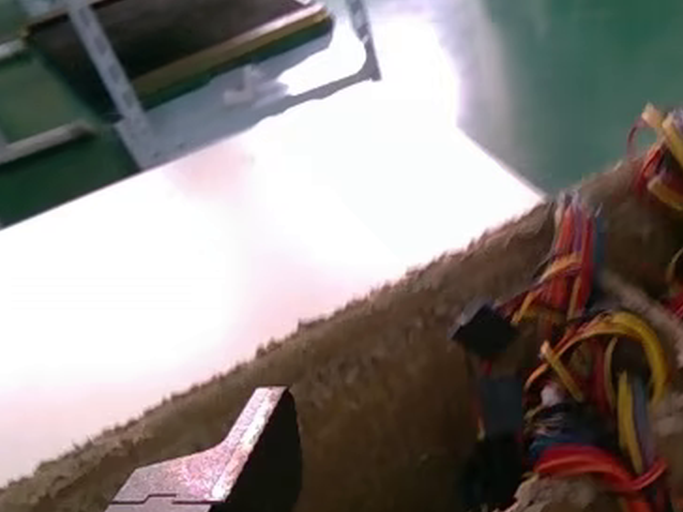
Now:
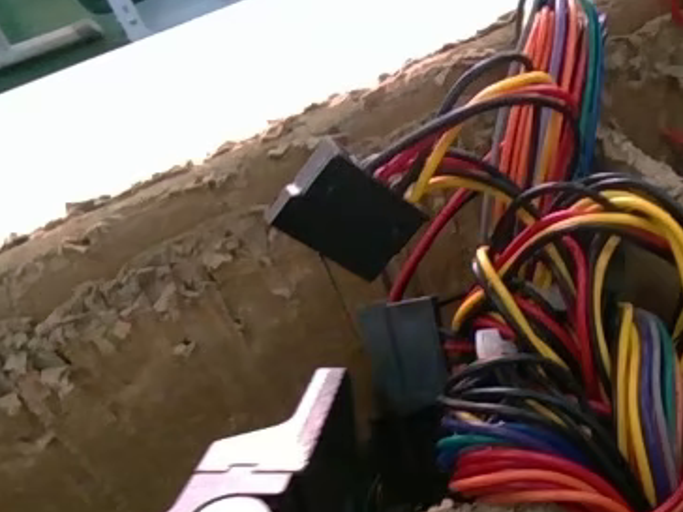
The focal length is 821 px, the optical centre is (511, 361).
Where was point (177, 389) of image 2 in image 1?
[352, 429]
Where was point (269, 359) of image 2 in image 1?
[403, 411]
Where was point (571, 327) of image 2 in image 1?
[593, 385]
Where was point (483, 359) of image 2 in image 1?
[546, 403]
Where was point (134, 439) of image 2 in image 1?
[325, 461]
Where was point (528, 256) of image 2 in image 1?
[569, 349]
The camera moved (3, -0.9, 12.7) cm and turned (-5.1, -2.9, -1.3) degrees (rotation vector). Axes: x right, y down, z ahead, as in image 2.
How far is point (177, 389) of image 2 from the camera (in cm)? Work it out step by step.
In image 1: (352, 429)
Lens distortion: small
Corrected for the turn = (352, 429) rotated by (5.1, 2.9, 1.3) degrees = (395, 352)
Shift in x = 395 - 177 = 218 px
Pixels from centre = 395 - 511 = -116 px
Depth = (focal length * move right - pixels from centre * move ahead) / shift = (821 * 3 - (-116) * 12.7) / 218 = (2463 - (-1473.2)) / 218 = 3936.2 / 218 = 18.1 cm
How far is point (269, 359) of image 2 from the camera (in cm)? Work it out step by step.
In image 1: (403, 411)
Lens distortion: small
Corrected for the turn = (403, 411) rotated by (5.1, 2.9, 1.3) degrees = (445, 336)
Shift in x = 445 - 269 = 176 px
Pixels from centre = 445 - 511 = -66 px
Depth = (focal length * move right - pixels from centre * move ahead) / shift = (821 * 3 - (-66) * 12.7) / 176 = (2463 - (-838.2)) / 176 = 3301.2 / 176 = 18.8 cm
